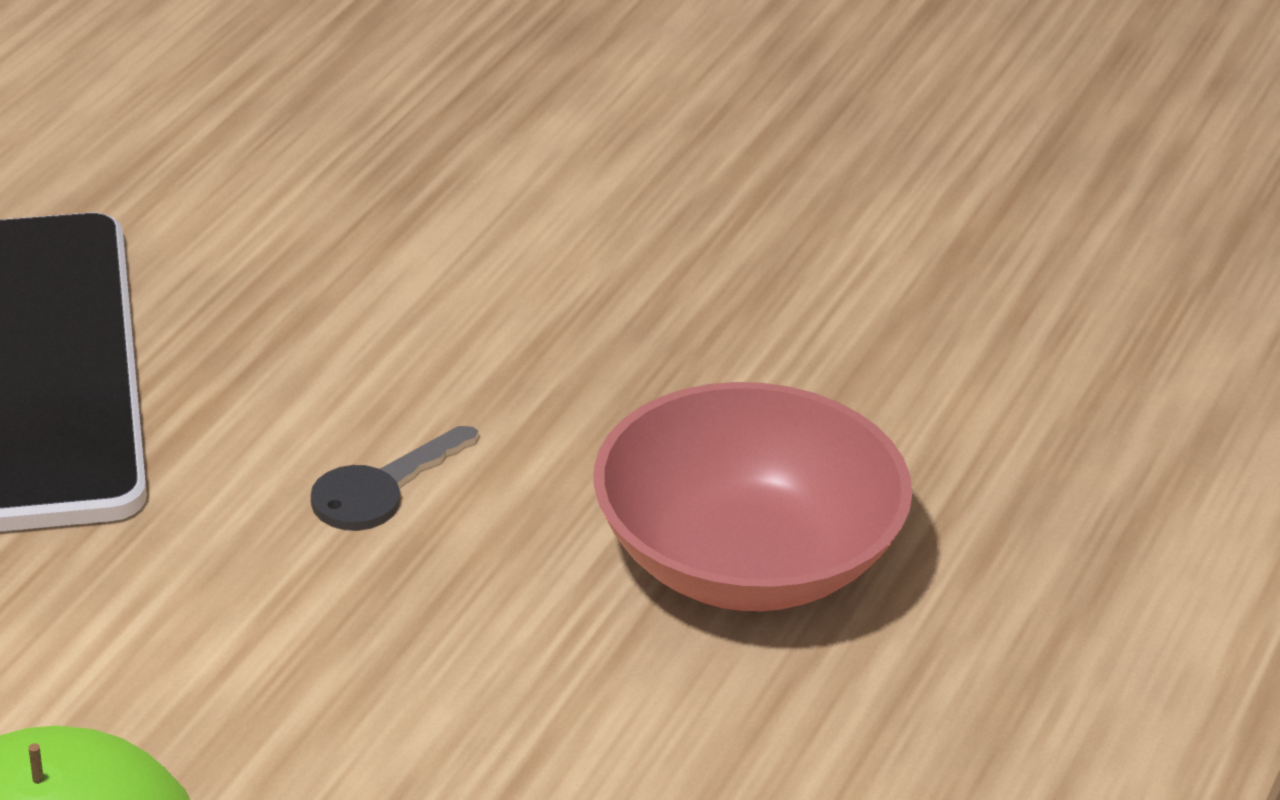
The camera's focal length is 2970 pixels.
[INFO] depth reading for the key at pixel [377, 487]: 844mm
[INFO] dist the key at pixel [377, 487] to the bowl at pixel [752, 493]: 107mm
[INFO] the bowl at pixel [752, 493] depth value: 846mm
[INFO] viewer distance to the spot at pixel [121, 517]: 832mm
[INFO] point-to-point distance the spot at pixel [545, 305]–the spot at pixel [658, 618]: 146mm
